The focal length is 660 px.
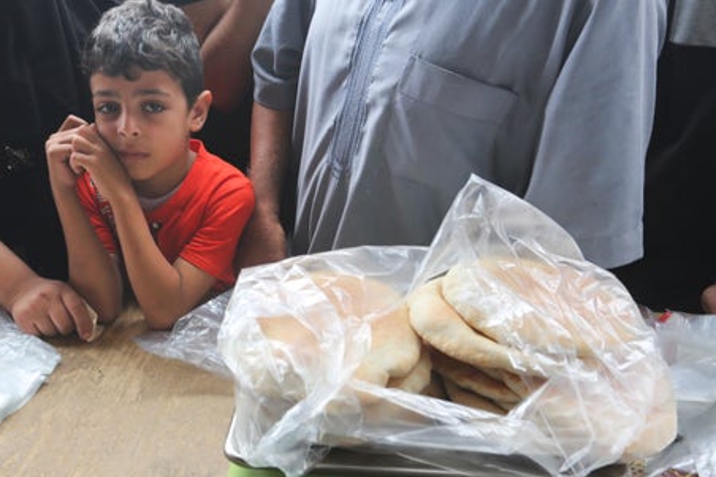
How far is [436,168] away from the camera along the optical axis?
0.90 metres

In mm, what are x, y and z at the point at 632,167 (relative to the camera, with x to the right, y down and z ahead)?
(324, -83, 828)

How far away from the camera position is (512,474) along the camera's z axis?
0.55 meters

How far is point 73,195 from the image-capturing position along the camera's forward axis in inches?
37.4

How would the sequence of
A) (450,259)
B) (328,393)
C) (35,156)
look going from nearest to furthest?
(328,393) → (450,259) → (35,156)

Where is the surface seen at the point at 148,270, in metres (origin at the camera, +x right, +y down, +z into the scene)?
(-0.31, 0.05, 0.94)

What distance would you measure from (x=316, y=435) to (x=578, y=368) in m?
0.24

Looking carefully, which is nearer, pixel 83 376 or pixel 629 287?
pixel 83 376

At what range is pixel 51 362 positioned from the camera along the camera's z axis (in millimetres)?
915

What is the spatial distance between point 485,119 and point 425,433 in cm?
45

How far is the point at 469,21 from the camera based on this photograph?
851 mm

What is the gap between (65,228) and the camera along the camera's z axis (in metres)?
0.97

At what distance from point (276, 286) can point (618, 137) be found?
0.44 m

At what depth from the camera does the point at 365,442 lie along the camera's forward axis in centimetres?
56

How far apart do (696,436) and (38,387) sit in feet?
2.77

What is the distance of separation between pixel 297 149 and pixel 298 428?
66 cm

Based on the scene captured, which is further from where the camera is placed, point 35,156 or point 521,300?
point 35,156

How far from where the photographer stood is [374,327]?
627 mm

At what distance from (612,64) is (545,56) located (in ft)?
0.26

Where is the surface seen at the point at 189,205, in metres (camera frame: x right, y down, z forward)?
(-0.26, -0.05, 1.00)

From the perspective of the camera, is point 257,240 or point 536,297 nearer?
point 536,297

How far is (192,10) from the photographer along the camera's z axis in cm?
109

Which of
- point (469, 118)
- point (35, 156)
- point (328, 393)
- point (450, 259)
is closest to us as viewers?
point (328, 393)
